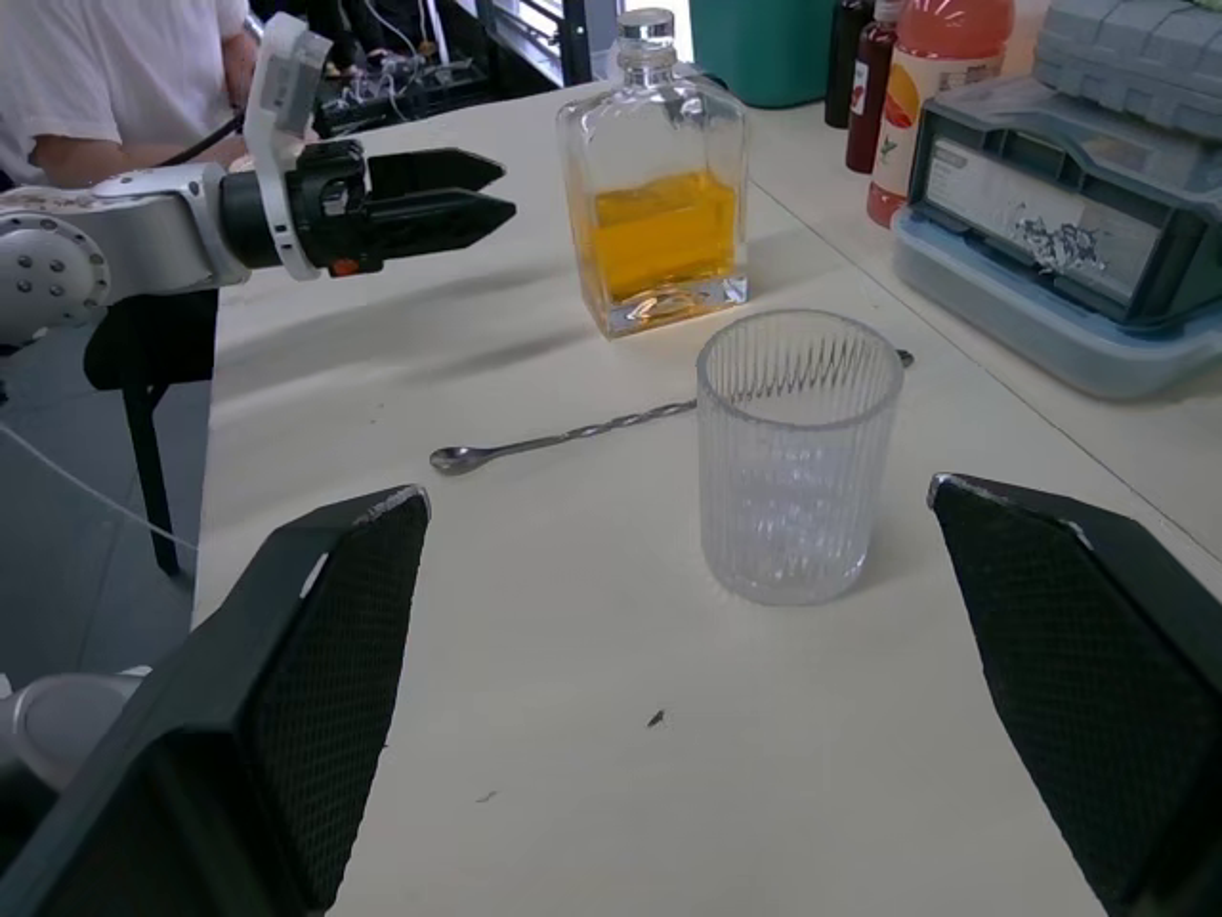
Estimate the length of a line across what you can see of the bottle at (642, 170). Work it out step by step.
Physical span ≈ 9.8 cm
Opposite edges: (566, 181), (744, 157)
Span in pixels = sqrt((744 - 566)^2 + (181 - 157)^2) = 180 px
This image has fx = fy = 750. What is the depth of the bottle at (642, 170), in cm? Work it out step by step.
Distance from the camera = focal length * physical span / span in pixels = 750 * 9.8 / 180 = 40.8 cm
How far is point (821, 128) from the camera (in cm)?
62.0
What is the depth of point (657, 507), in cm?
33.3
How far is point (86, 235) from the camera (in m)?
0.346
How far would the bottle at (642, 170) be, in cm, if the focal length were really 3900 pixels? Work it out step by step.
Distance from the camera = focal length * physical span / span in pixels = 3900 * 9.8 / 180 = 212.3 cm
